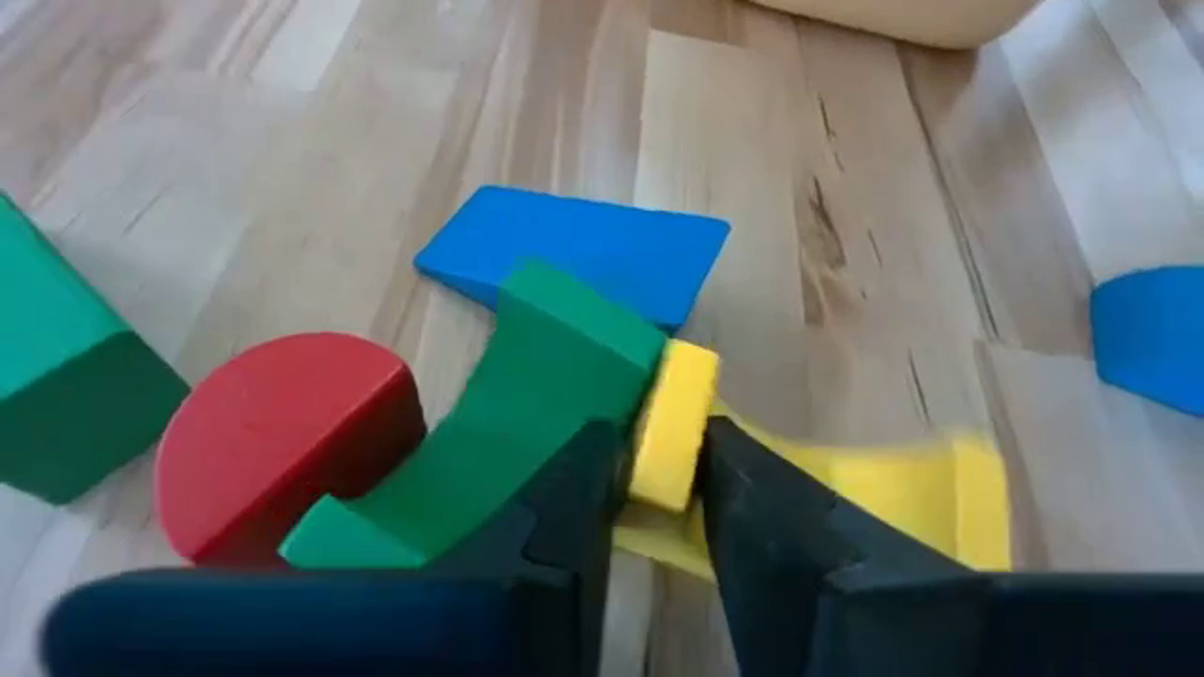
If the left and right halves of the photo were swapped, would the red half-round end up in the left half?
No.
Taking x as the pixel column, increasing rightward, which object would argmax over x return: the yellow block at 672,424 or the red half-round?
The yellow block.
